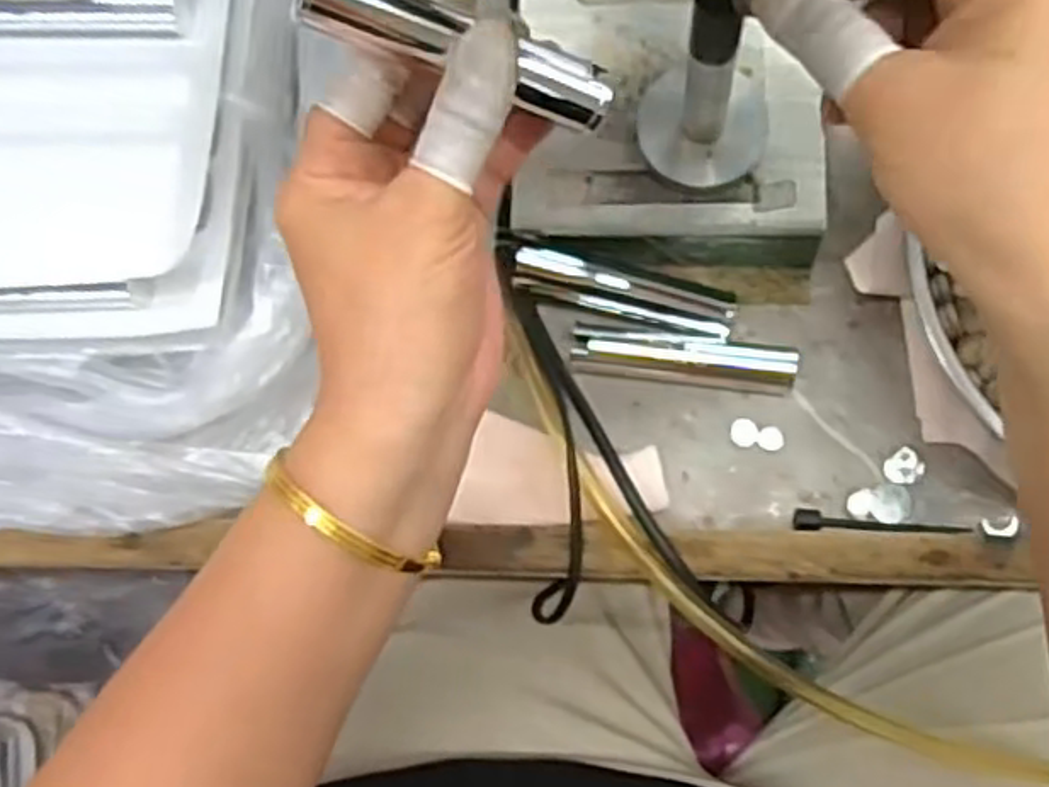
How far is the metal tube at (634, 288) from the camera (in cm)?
42.6
